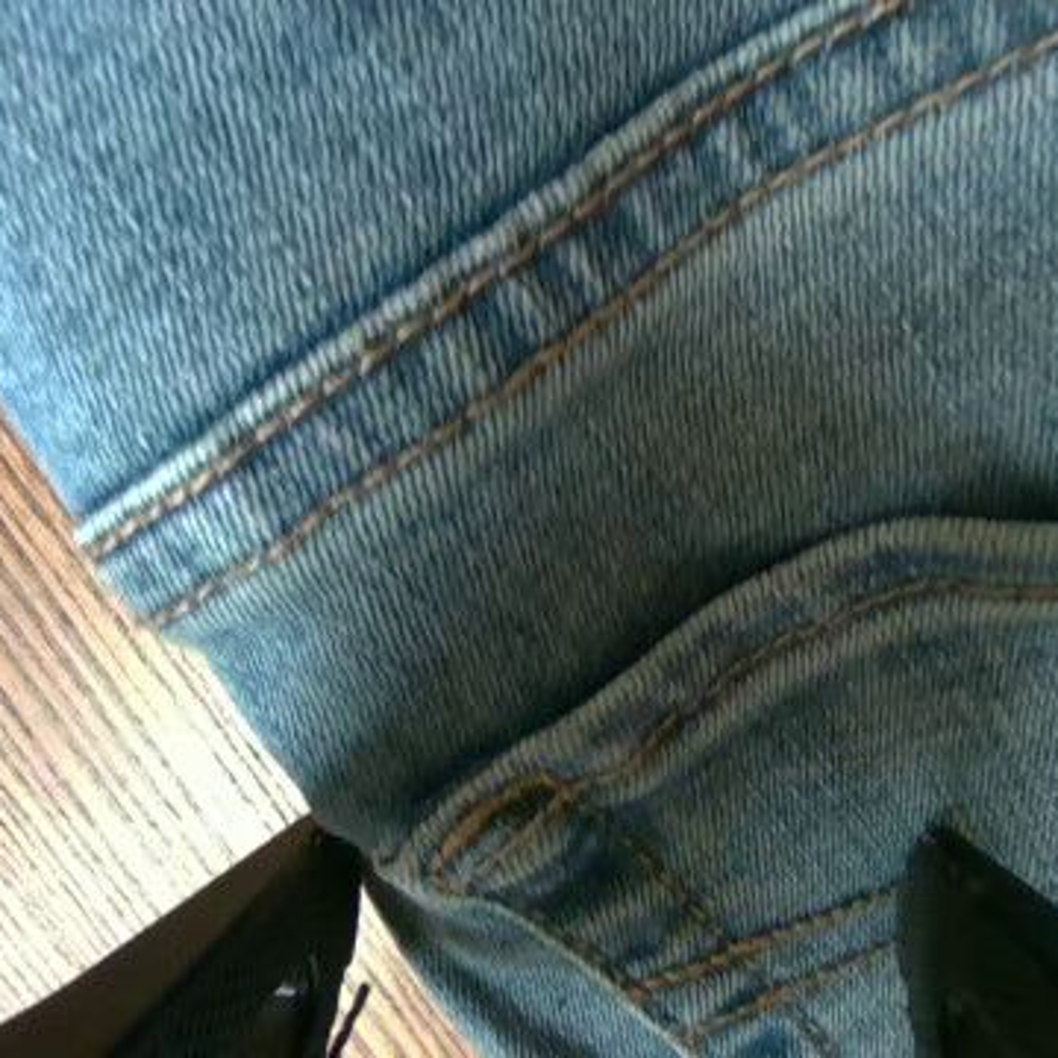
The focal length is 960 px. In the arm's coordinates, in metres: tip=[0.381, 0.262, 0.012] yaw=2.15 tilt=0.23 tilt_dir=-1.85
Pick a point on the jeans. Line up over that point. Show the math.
Jeans: pixel (797, 430)
Going straight down, the gripper lands at: (645, 792)
Offset right in the image ≈ 0.014 m
Offset up in the image ≈ 0.042 m
Image right, in the arm's axes = (cos(yaw), sin(yaw)) = (cos(2.15), sin(2.15)) = (-0.547, 0.837)
Image up, in the arm's axes = (-sin(yaw), cos(yaw)) = (-0.837, -0.547)
Move = offset right × image right + offset up × image up = 0.014 × (-0.547, 0.837) + 0.042 × (-0.837, -0.547) = (-0.043, -0.011) m
New position = tip + move = (0.381, 0.262) + (-0.043, -0.011) = (0.338, 0.251) m
Distance to move = √((-0.043)² + (-0.011)²) = 0.044 m
Lined up before the move (within 0.02 m)? 0.044 ≥ 0.02, so no
